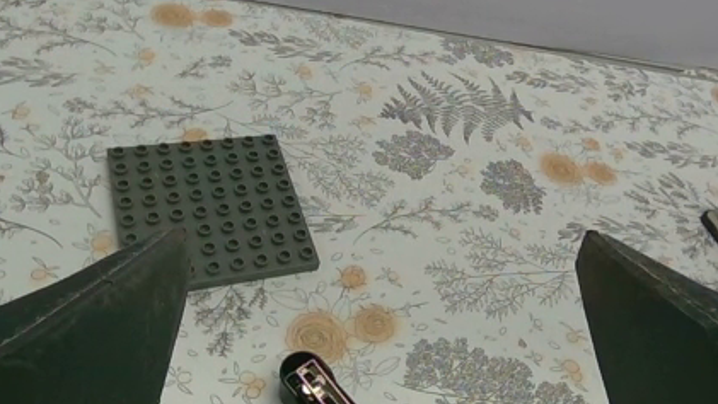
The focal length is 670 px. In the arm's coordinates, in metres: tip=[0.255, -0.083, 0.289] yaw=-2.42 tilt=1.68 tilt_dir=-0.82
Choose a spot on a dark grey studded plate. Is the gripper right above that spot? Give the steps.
Dark grey studded plate: at (220, 188)
Where the gripper would land: below the image
Gap right in the image ~ -0.058 m
Gap up in the image ~ 0.243 m
Image right, in the arm's axes = (cos(yaw), sin(yaw)) = (cos(-2.42), sin(-2.42)) = (-0.751, -0.661)
Image up, in the arm's axes = (-sin(yaw), cos(yaw)) = (0.661, -0.751)
Move = gap right * image right + gap up * image up = -0.058 * (-0.751, -0.661) + 0.243 * (0.661, -0.751) = (0.204, -0.144) m
Target = tip + move = (0.255, -0.083) + (0.204, -0.144) = (0.459, -0.227) m
Length of the move = sqrt(0.204**2 + (-0.144)**2) = 0.250 m
Lined up (within 0.02 m)? 0.250 >= 0.02, so no
